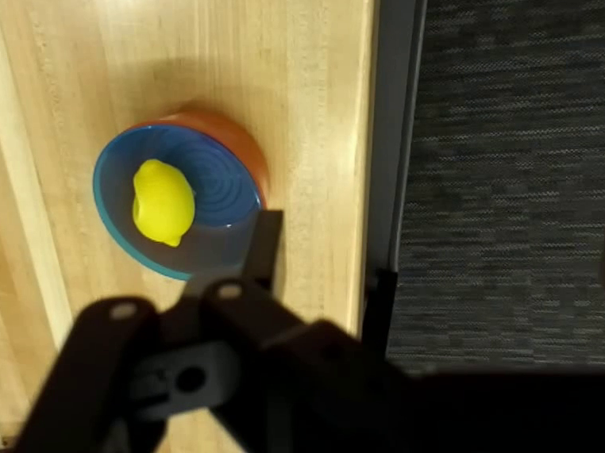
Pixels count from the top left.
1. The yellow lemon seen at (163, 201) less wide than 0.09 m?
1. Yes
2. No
1
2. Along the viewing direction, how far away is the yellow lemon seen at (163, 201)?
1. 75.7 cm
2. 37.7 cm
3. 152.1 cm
2
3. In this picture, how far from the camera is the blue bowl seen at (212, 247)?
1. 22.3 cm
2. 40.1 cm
2
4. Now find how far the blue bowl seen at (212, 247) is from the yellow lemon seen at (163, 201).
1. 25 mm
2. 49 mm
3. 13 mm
2
